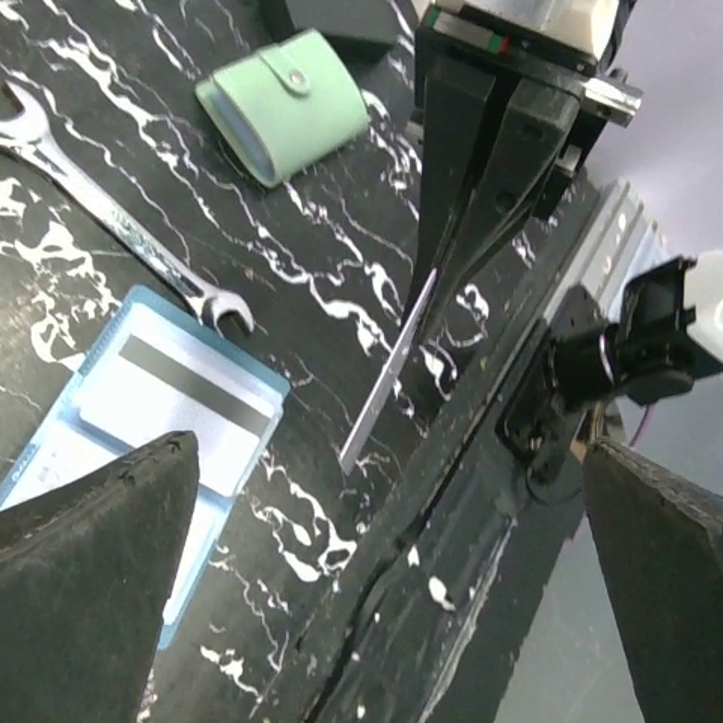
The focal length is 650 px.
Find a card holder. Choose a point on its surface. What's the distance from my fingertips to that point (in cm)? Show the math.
Where the fingertips would meet: pixel (387, 445), depth ~ 14.9 cm
Card holder: pixel (283, 101), depth ~ 41.4 cm
Ahead = object depth - fingertip depth = 41.4 - 14.9 = 26.5 cm
Right of the fingertips ~ -7.0 cm
Down from the fingertips ~ -18.7 cm
Distance = sqrt(ahead**2 + right**2 + down**2) = sqrt(26.5**2 + (-7.0)**2 + (-18.7)**2) = 33.2 cm
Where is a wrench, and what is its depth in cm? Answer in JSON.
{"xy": [21, 136], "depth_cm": 33.1}
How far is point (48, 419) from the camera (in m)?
0.304
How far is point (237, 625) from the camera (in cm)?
34.4
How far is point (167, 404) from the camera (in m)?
0.329
